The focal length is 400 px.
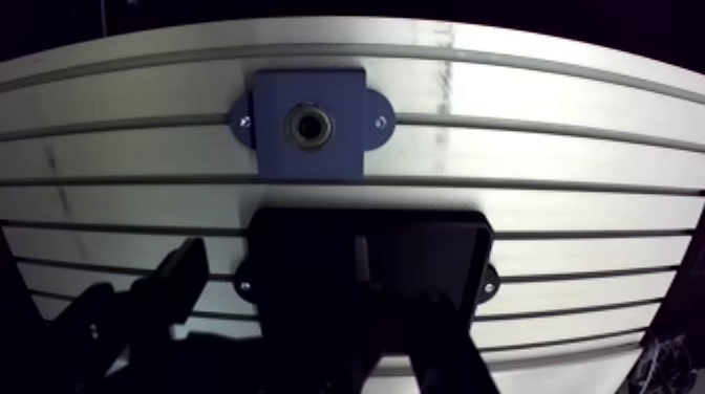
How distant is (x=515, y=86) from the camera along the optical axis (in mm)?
272

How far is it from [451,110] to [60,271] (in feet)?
1.413

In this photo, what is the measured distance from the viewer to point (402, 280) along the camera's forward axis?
0.347 m

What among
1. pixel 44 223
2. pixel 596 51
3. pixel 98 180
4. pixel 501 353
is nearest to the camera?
pixel 596 51

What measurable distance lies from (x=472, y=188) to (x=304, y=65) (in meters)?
0.162

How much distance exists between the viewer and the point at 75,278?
1.199 feet

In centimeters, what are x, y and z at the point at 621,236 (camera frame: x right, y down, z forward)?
(27.7, 2.9, 33.9)

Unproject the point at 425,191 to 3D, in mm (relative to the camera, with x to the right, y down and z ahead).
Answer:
(61, -13, 315)

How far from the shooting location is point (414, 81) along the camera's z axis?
273 mm

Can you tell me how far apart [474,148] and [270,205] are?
168mm

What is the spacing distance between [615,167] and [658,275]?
181 mm

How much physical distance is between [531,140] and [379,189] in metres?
0.129

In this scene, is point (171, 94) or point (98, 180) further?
point (98, 180)

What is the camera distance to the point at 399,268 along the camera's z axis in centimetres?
34.0

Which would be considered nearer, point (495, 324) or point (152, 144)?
point (152, 144)

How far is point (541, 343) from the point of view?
0.410 m

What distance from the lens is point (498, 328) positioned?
15.36 inches

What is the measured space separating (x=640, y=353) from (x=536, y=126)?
0.380 m

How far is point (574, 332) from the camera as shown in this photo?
399mm

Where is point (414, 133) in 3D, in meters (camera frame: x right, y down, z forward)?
(0.049, -0.055, 0.292)

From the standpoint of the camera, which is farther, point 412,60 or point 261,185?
point 261,185

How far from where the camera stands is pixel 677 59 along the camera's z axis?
25.7cm

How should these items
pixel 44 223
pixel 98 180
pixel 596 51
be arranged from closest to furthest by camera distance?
pixel 596 51 → pixel 98 180 → pixel 44 223
